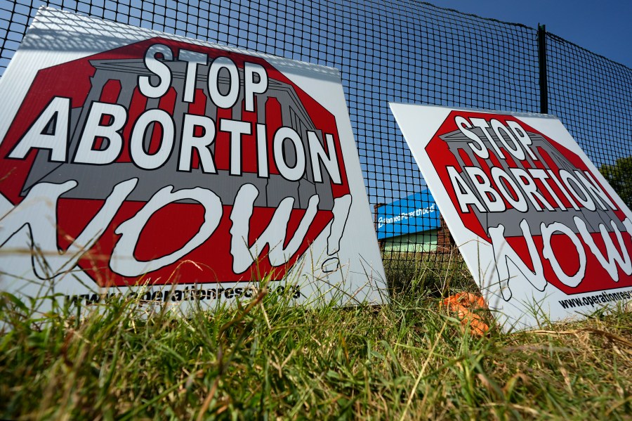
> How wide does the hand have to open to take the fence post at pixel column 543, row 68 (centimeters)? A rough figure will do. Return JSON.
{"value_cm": 4}
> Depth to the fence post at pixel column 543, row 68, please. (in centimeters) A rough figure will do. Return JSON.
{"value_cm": 267}
